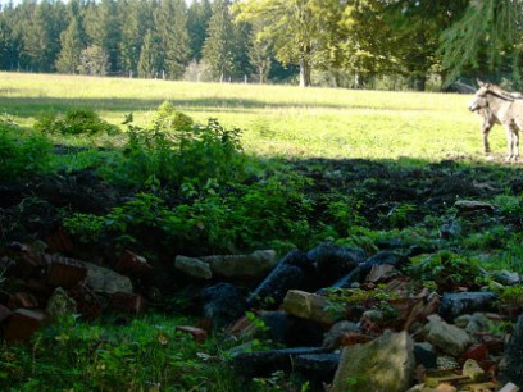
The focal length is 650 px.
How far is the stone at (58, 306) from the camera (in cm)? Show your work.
Edge pixels: (60, 287), (60, 321)
Real size ~ 20.7 cm
Apparent size = 321 - 287 = 34 px
Depth = focal length * real size / apparent size = 650 * 20.7 / 34 = 395.7 cm
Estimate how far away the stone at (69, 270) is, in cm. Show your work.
Edge pixels: (46, 270), (87, 270)
Real size ~ 26.9 cm
Apparent size = 87 - 46 = 41 px
Depth = focal length * real size / apparent size = 650 * 26.9 / 41 = 426.5 cm
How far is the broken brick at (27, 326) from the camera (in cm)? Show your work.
Edge pixels: (5, 323), (44, 323)
Real size ~ 22.0 cm
Apparent size = 44 - 5 = 39 px
Depth = focal length * real size / apparent size = 650 * 22.0 / 39 = 366.7 cm
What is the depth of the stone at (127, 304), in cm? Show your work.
Edge pixels: (110, 304), (144, 304)
Real size ~ 22.9 cm
Apparent size = 144 - 110 = 34 px
Depth = focal length * real size / apparent size = 650 * 22.9 / 34 = 437.8 cm
